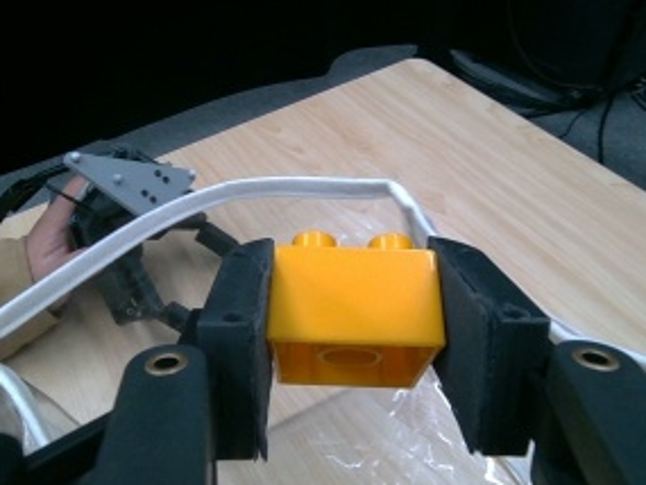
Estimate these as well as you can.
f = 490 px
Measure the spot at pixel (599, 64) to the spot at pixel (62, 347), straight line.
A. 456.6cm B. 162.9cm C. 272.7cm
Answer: B
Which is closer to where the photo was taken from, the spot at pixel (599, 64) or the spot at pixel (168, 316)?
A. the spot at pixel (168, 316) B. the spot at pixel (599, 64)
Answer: A
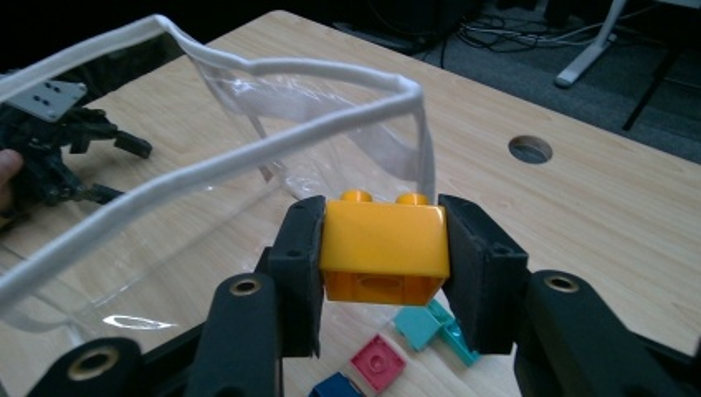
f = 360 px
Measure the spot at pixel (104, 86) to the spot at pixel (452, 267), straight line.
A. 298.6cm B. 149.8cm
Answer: B
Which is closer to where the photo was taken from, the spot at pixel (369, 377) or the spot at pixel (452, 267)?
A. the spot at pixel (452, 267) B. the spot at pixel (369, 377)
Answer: A
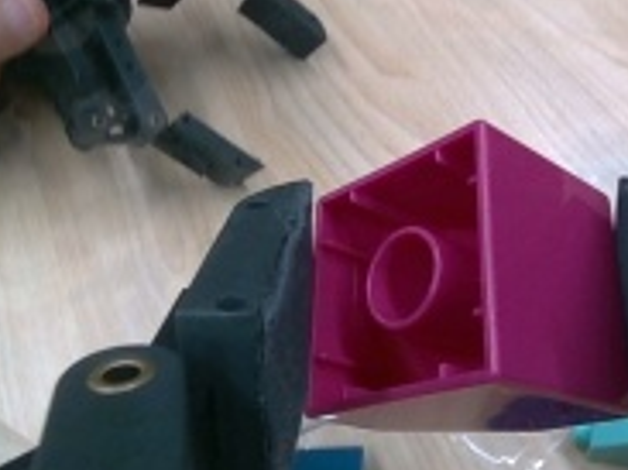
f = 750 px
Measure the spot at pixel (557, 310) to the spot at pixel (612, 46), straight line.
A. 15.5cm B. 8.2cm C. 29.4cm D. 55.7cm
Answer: C
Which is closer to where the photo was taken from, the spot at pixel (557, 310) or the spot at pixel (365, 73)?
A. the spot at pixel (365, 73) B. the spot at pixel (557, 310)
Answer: B
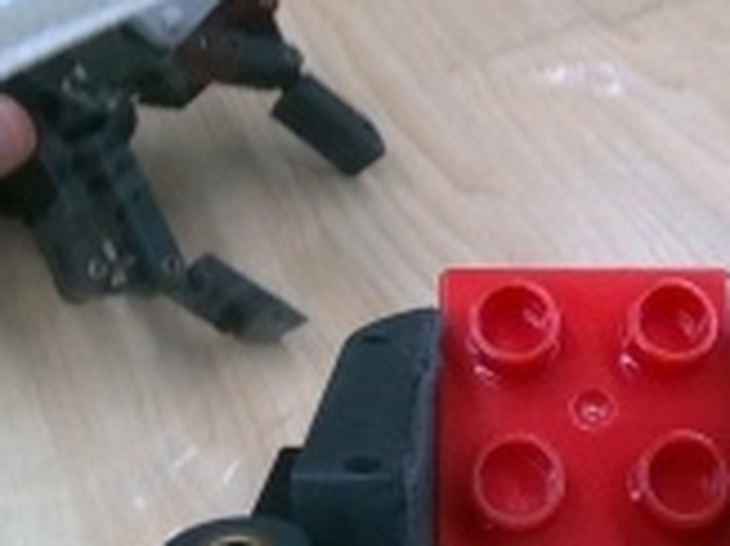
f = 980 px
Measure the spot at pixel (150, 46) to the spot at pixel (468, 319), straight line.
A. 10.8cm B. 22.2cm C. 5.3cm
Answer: B
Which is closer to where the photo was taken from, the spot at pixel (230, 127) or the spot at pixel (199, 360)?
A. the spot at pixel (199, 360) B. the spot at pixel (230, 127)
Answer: A
